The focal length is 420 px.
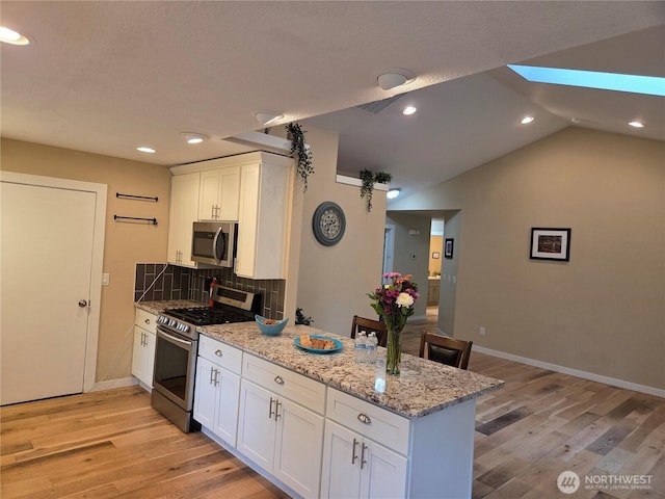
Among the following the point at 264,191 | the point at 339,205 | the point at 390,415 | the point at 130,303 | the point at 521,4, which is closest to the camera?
the point at 521,4

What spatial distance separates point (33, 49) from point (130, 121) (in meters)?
1.01

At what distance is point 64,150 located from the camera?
380 cm

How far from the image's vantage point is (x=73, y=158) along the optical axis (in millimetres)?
3854

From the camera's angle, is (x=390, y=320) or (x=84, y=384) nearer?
(x=390, y=320)

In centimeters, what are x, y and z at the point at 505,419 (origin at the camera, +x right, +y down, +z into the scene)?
(165, 162, 399)

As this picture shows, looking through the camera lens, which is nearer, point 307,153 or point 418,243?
point 307,153

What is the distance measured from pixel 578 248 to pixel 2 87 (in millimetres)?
6263

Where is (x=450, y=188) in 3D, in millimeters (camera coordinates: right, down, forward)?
(2076, -1070, 7379)

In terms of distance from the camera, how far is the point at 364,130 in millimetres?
5176

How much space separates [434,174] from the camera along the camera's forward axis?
708cm

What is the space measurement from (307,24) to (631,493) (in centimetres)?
354

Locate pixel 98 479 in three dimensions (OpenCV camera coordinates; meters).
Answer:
(-1.47, 1.45, 2.63)

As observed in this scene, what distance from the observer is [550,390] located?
4.98 metres

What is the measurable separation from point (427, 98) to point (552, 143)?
98.8 inches

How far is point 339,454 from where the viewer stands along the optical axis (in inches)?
83.9

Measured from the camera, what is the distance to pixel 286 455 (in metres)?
2.45

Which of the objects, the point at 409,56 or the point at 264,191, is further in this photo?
the point at 264,191

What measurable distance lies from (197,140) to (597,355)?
5536 millimetres

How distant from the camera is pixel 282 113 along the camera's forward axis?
7.93ft

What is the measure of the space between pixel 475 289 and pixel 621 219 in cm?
232

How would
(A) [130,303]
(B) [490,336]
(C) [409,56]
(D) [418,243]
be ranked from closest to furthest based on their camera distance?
1. (C) [409,56]
2. (A) [130,303]
3. (B) [490,336]
4. (D) [418,243]

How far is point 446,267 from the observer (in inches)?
315
